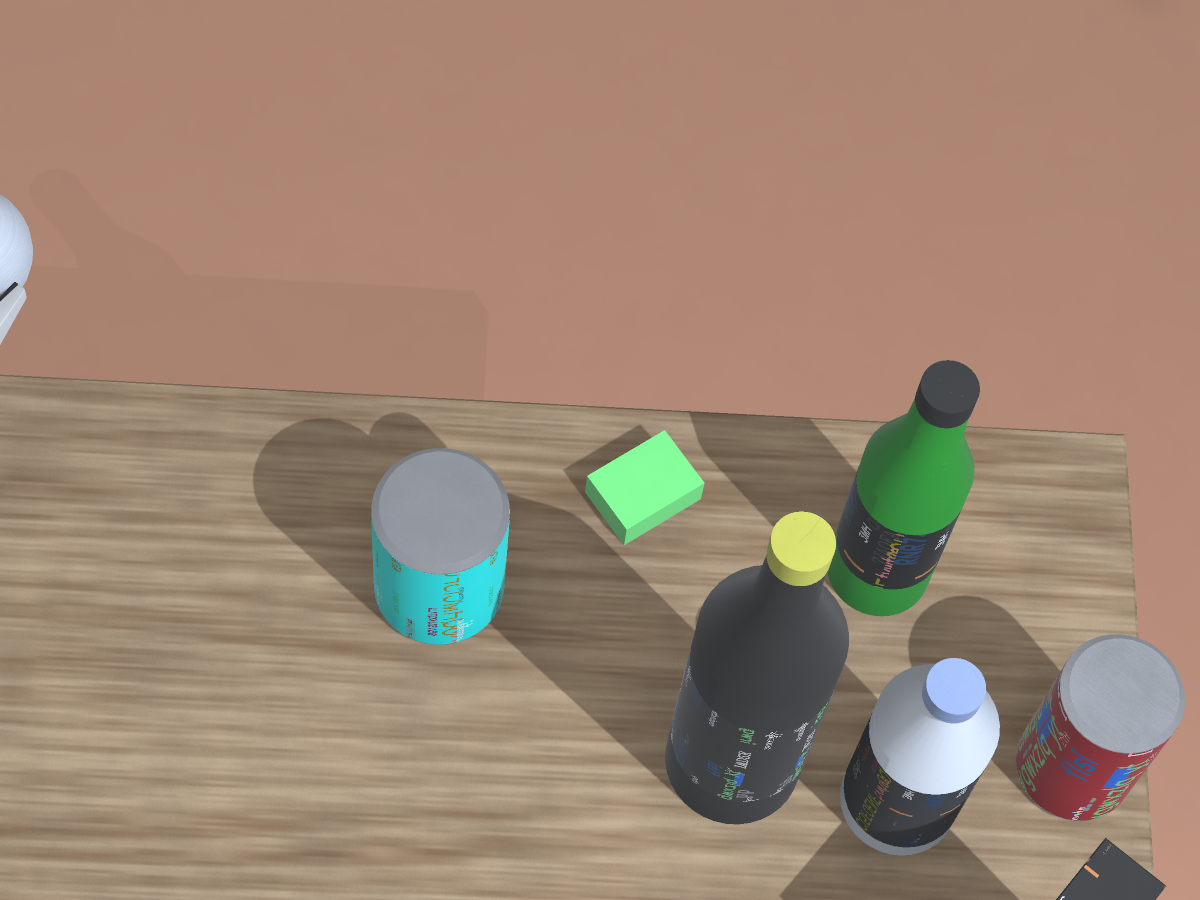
### i need the depth for the bottle at [920, 756]
(A) 62cm
(B) 135cm
B

### Are the camera and the can at [1099, 727] separated by more than 200cm?
(A) No
(B) Yes
A

### Can you tell how far the point at [411, 573] is from the camera?
(A) 142cm
(B) 78cm
A

### the point at [408, 463] further than 80cm from cam
(A) Yes
(B) No
A

### For this photo, is the point at [813, 693] or the point at [844, 599] closer to the camera?
(A) the point at [844, 599]
(B) the point at [813, 693]
B

### How far does the camera sit from the point at [334, 364]?
(A) 149cm
(B) 84cm
(C) 467cm
(D) 264cm
D

### Find the distance between the point at [1020, 749] and the camera.
(A) 148cm
(B) 246cm
(C) 89cm
A

### How far is the bottle at [920, 756] located from the can at [1099, 727]?
(A) 10cm
(B) 7cm
A

